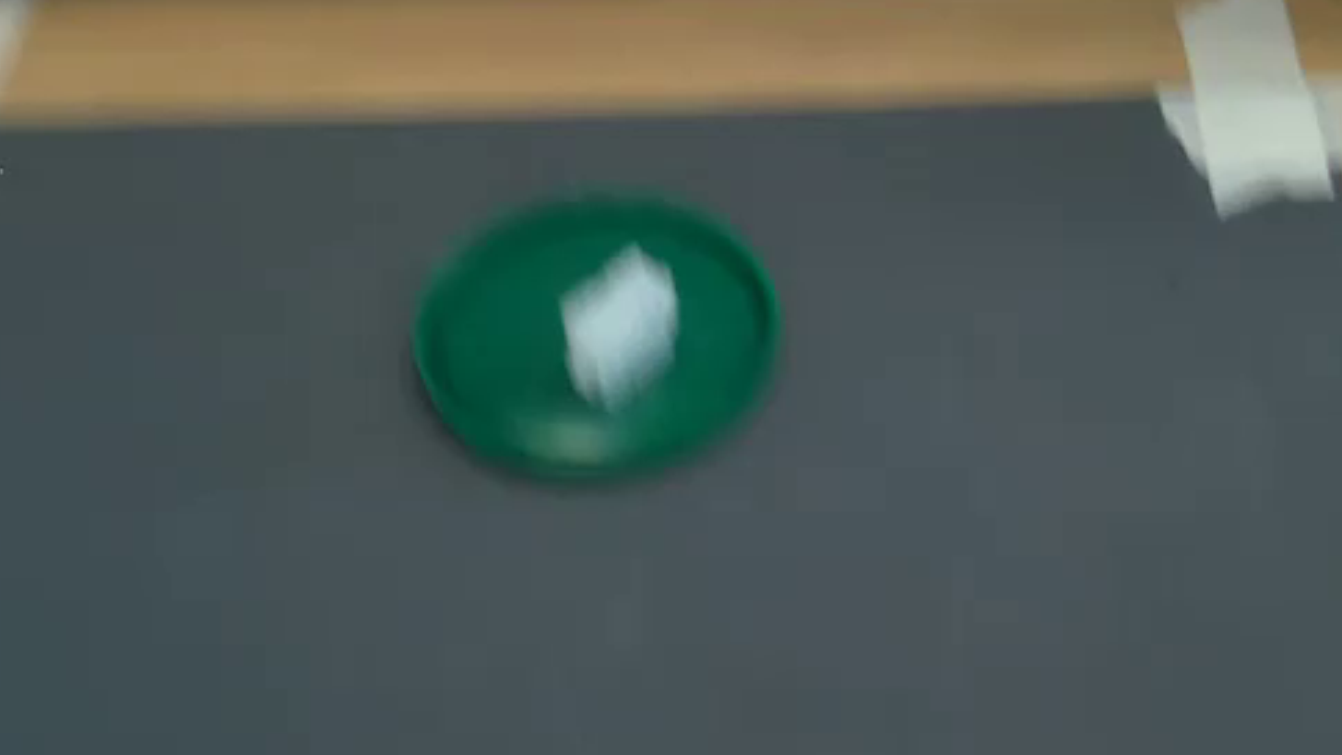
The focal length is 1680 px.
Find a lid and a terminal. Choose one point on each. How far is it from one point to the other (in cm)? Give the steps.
Lid: at (502, 402), depth ≈ 40.4 cm
Terminal: at (621, 333), depth ≈ 39.1 cm
Offset in the image plane ≈ 3.3 cm
Depth offset = 40.4 − 39.1 = 1.3 cm
Distance = √(offset in the image plane² + depth offset²) = √(3.3² + 1.3²) = 3.5 cm
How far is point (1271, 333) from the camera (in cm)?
41.0
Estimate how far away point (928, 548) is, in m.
0.378
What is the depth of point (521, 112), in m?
0.467
